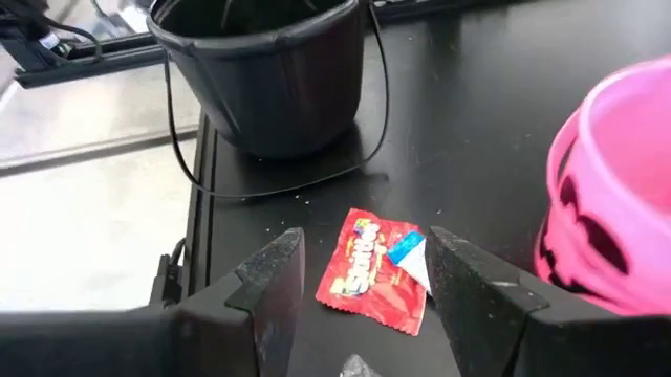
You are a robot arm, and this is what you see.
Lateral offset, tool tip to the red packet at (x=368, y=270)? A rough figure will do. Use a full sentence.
The side offset from the fingertips to the red packet at (x=368, y=270) works out to 13 millimeters to the right.
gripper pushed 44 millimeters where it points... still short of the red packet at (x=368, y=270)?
yes
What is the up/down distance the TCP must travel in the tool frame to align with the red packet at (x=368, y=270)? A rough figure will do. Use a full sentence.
In gripper coordinates, the vertical delta from the gripper's pointing axis to the red packet at (x=368, y=270) is 85 millimeters down.
